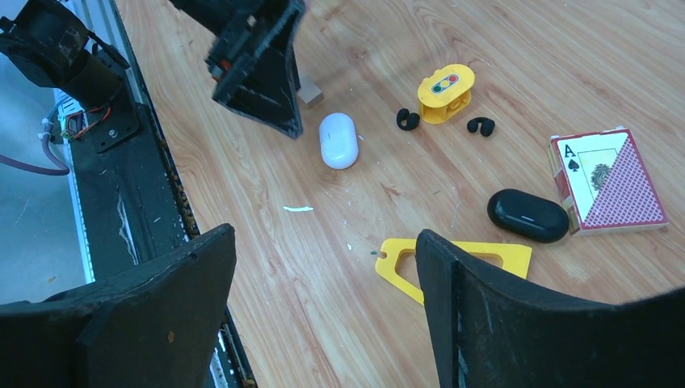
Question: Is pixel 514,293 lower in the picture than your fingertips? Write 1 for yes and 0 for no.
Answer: 1.

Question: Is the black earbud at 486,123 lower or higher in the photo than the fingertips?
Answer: Higher.

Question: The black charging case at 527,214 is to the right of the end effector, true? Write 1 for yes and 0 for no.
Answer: 1

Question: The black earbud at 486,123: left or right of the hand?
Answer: Right.

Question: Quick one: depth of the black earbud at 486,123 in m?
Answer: About 0.353 metres.

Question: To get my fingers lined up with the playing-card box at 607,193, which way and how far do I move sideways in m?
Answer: 0.237 metres right.

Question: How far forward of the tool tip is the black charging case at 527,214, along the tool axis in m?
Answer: About 0.096 metres.

